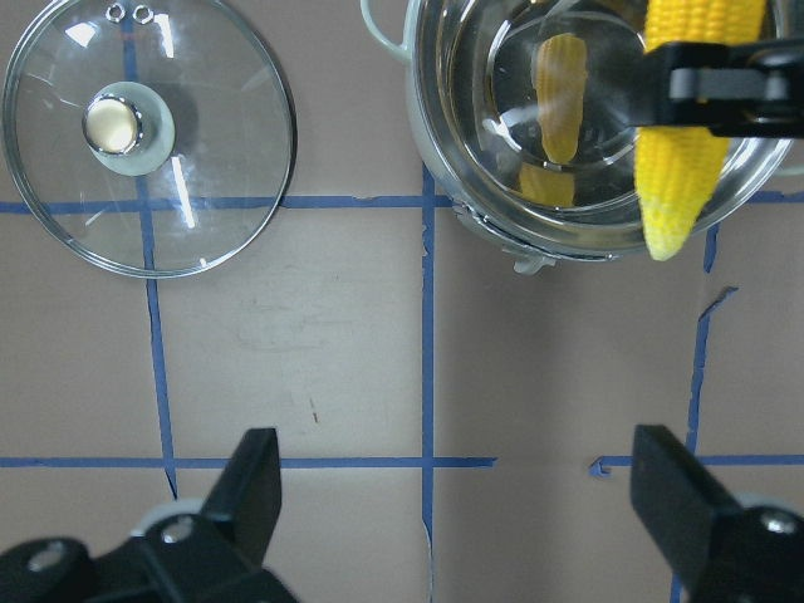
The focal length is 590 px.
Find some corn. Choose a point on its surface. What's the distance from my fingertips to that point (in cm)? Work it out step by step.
Where the fingertips would meet: pixel (454, 441), depth ~ 15.9 cm
Corn: pixel (559, 69), depth ~ 43.4 cm
Ahead = object depth - fingertip depth = 43.4 - 15.9 = 27.5 cm
Right of the fingertips ~ 9.7 cm
Down from the fingertips ~ -20.8 cm
Distance = sqrt(ahead**2 + right**2 + down**2) = sqrt(27.5**2 + 9.7**2 + (-20.8)**2) = 35.8 cm
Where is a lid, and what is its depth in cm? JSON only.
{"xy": [148, 131], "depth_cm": 43.6}
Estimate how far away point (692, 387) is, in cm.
52.2
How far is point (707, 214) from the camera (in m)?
0.358
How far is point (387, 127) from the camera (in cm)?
48.0
